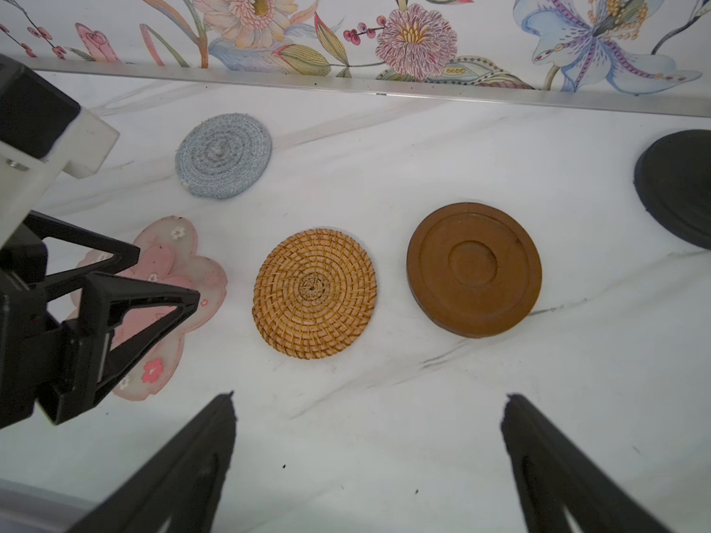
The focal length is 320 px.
How much more must the gripper move forward for its fingers to be level with the tan coaster at (315, 293)?
Answer: 6.5 inches.
What is the lateral distance, with direction, from the gripper tips to the tan coaster at (315, 293)?
Answer: Left by 1.9 inches.
